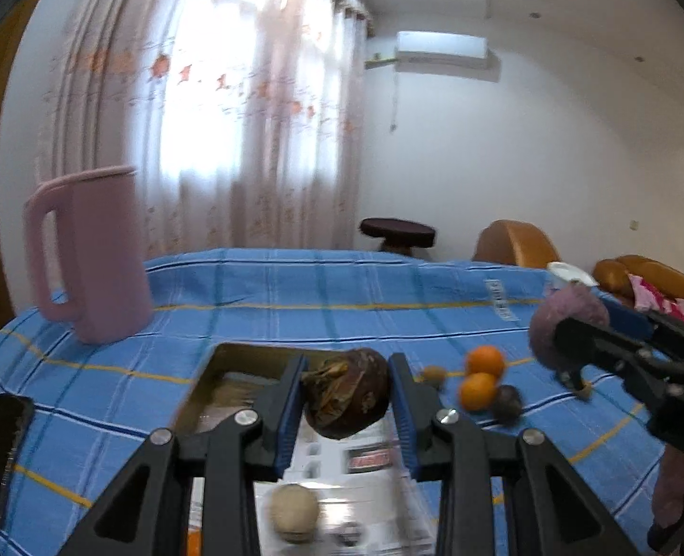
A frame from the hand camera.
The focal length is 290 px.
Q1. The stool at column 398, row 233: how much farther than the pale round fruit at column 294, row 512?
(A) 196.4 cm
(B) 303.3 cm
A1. A

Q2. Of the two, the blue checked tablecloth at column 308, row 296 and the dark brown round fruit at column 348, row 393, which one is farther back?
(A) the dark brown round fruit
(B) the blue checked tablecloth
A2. B

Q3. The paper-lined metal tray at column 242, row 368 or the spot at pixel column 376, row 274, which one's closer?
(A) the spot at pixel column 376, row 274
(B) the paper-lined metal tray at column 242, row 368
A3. B

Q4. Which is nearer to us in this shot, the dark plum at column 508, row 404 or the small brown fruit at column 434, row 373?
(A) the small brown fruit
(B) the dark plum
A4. B

